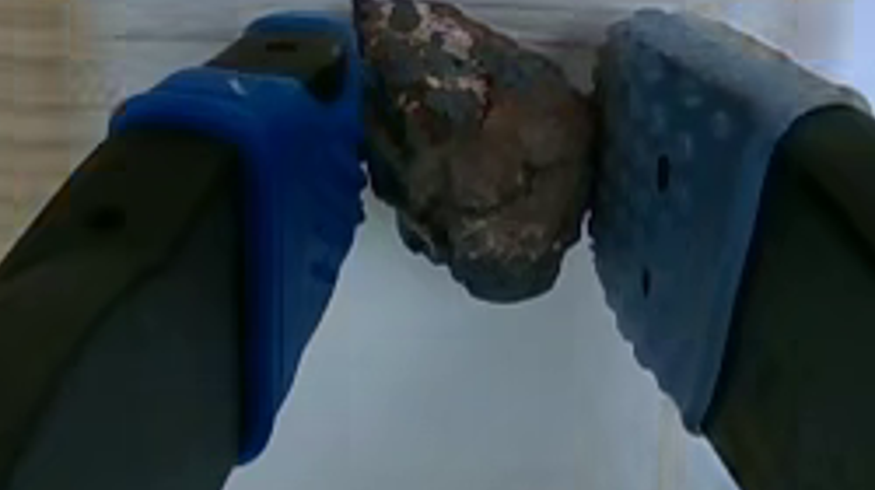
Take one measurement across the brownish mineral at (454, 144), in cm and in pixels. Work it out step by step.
Physical size ≈ 2.1 cm
Edges: (370, 152), (593, 132)
Size in pixels = √((593 − 370)² + (152 − 132)²) = 224 px
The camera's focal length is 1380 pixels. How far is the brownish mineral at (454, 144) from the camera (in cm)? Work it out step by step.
Depth = focal length × physical size ÷ size in pixels = 1380 × 2.1 ÷ 224 = 12.9 cm
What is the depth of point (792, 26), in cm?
13.0
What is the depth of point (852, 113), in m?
0.103
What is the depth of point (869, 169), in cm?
9.7
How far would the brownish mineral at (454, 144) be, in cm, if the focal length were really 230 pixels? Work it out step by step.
Depth = focal length × physical size ÷ size in pixels = 230 × 2.1 ÷ 224 = 2.2 cm
